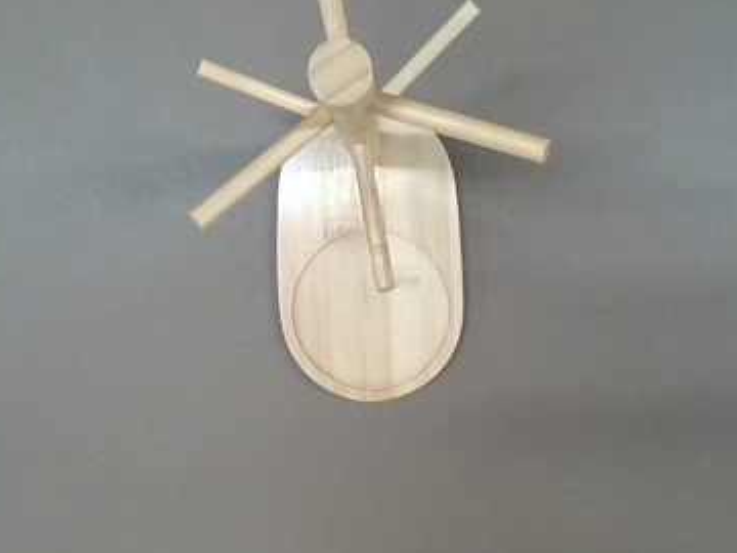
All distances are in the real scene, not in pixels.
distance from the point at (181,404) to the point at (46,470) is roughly 4.8 inches
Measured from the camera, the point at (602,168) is 23.5 inches away.
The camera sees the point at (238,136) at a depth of 23.7 inches.
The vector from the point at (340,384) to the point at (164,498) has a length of 6.7 inches.
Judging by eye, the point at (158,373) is 24.1 inches from the camera.
